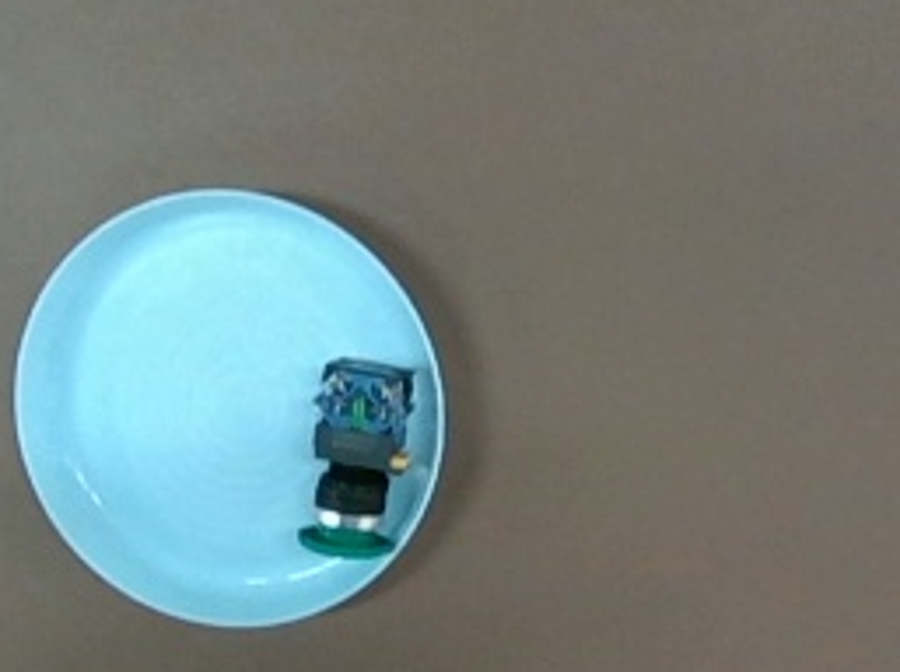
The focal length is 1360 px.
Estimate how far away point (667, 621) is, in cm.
57.5
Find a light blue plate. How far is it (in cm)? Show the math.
Location: (183, 330)
Edges: (81, 557), (376, 262)
Span in pixels = sqrt((376 - 81)^2 + (557 - 262)^2) = 417 px
True span: about 18.1 cm
Distance from the camera = focal length * true span / span in pixels = 1360 * 18.1 / 417 = 59.0 cm
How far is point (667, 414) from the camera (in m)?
0.56
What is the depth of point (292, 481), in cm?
58.1
